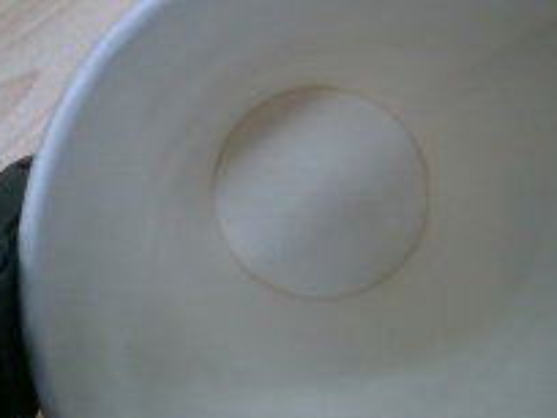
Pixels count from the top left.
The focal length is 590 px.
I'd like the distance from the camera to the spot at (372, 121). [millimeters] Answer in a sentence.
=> The spot at (372, 121) lies at roughly 148 millimeters from the camera.
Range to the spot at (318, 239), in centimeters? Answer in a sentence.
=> From where the picture was taken, the spot at (318, 239) is about 15.5 centimeters away.
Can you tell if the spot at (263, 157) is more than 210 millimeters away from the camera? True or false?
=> false
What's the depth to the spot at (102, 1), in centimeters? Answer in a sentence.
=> In camera coordinates, the spot at (102, 1) has a depth of 14.9 centimeters.
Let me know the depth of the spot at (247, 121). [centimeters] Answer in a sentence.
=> The range from the camera to the spot at (247, 121) is 14.9 centimeters.
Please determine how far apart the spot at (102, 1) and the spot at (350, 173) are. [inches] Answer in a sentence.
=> A string stretched from the spot at (102, 1) to the spot at (350, 173) would measure 3.1 inches.
